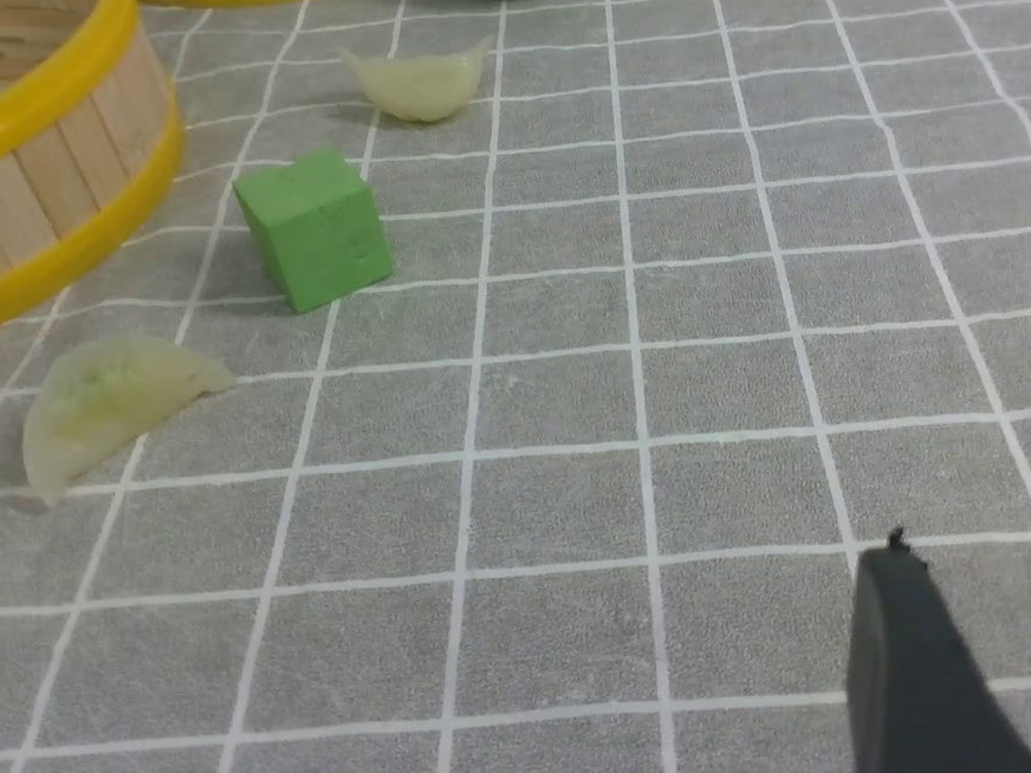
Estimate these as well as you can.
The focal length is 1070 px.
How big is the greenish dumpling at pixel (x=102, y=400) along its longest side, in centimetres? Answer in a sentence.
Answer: In the real world, the longest dimension of the greenish dumpling at pixel (x=102, y=400) is about 5.3 centimetres.
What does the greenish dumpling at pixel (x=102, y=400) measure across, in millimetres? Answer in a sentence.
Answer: From the image, the width of the greenish dumpling at pixel (x=102, y=400) is estimated at 31 millimetres.
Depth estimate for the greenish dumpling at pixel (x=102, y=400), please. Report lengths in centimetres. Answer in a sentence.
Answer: Looking through the camera, the greenish dumpling at pixel (x=102, y=400) is about 30.8 centimetres away.
